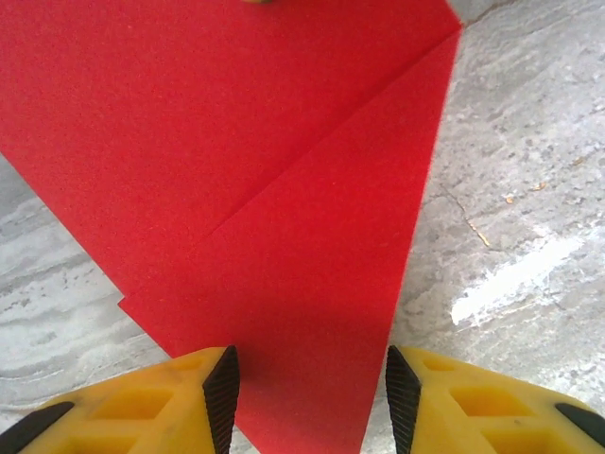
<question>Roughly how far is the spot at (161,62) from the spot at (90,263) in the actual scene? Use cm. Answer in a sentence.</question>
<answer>The direct distance between the spot at (161,62) and the spot at (90,263) works out to 5.9 cm.</answer>
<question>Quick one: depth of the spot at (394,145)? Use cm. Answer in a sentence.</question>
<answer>In camera coordinates, the spot at (394,145) has a depth of 9.2 cm.</answer>
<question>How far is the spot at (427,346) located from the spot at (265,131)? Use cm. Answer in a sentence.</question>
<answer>Taking depth into account, the spot at (427,346) and the spot at (265,131) are 7.1 cm apart.</answer>
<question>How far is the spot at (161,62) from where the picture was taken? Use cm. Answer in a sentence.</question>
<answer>The distance from the camera to the spot at (161,62) is 9.2 cm.</answer>
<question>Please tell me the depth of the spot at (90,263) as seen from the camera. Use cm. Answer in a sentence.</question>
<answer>The picture puts the spot at (90,263) at a depth of 10.5 cm.</answer>
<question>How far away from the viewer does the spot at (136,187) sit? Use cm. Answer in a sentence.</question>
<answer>Looking through the camera, the spot at (136,187) is about 9.9 cm away.</answer>
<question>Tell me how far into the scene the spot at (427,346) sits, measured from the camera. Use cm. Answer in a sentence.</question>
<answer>The estimated depth of the spot at (427,346) from the camera is 10.0 cm.</answer>
